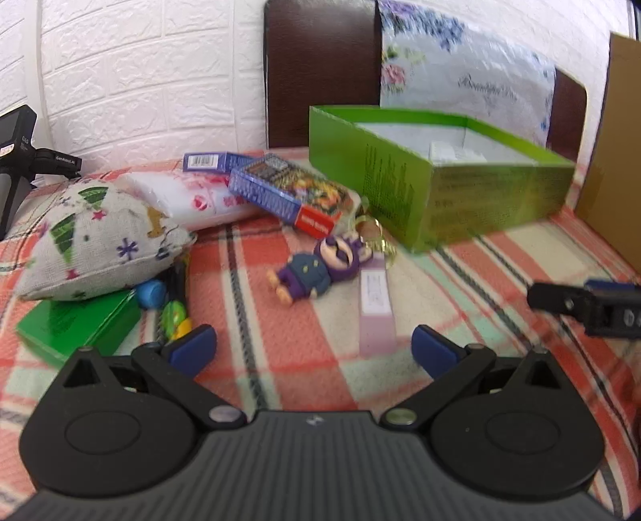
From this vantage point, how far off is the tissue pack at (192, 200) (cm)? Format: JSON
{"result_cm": 18.8}
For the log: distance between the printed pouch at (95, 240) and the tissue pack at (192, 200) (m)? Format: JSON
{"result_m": 0.076}
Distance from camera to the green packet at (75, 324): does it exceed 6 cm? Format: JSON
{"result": true}
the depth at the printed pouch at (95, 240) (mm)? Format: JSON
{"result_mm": 126}
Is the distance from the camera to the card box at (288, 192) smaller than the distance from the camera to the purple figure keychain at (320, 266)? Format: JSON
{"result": false}
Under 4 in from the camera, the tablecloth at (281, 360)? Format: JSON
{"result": false}
